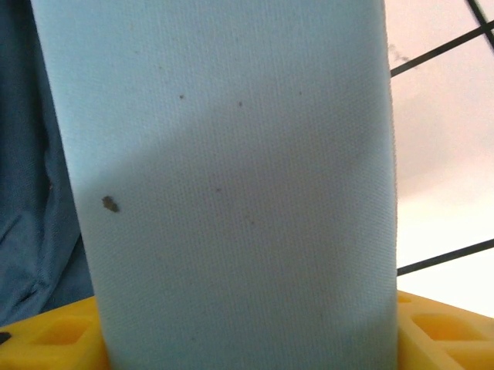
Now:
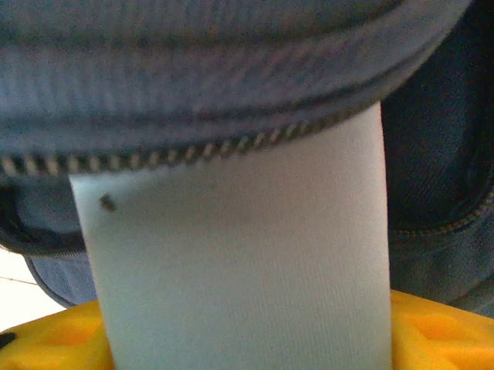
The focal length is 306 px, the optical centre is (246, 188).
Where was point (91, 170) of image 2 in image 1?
out of view
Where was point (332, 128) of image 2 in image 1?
out of view
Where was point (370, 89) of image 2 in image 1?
out of view
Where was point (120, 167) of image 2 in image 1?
out of view
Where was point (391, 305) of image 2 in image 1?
on the gripper
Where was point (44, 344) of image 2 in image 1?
on the gripper
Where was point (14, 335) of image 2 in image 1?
on the gripper
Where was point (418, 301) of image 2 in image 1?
on the gripper
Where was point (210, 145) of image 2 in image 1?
out of view
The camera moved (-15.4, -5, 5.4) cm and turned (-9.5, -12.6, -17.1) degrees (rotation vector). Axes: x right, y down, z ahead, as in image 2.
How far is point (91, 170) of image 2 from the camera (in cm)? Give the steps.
In image 1: out of view, so can't triangulate
Depth ~ 5.3 cm
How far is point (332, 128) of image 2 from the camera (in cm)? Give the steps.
In image 1: out of view, so can't triangulate
Depth ~ 5.6 cm
